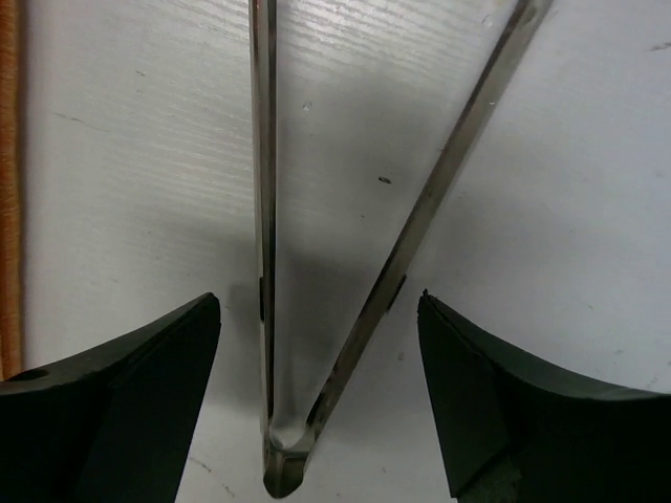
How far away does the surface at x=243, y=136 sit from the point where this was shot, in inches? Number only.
5.4
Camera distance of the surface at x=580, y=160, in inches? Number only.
5.5
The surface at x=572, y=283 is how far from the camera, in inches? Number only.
6.1
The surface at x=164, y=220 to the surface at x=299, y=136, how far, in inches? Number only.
2.3
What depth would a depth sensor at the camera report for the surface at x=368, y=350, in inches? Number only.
6.7
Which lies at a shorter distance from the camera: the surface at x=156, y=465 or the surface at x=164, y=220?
surface at x=156, y=465
